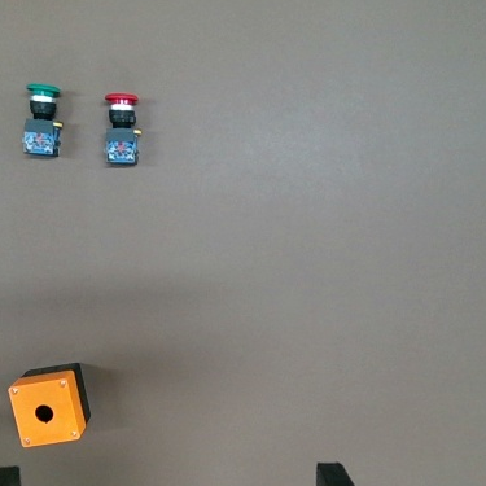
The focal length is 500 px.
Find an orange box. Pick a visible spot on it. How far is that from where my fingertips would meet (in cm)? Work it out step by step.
Where the fingertips would meet: pixel (169, 473), depth ≈ 16.4 cm
Orange box: pixel (51, 408), depth ≈ 59.8 cm
Ahead = object depth − fingertip depth = 59.8 − 16.4 = 43.4 cm
Right of the fingertips ≈ -17.0 cm
Down from the fingertips ≈ 8.1 cm
Straight-line distance = √(ahead² + right² + down²) = √(43.4² + (-17.0)² + 8.1²) = 47.3 cm
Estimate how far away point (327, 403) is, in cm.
65.9
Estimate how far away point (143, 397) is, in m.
0.659
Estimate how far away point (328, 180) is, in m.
0.610
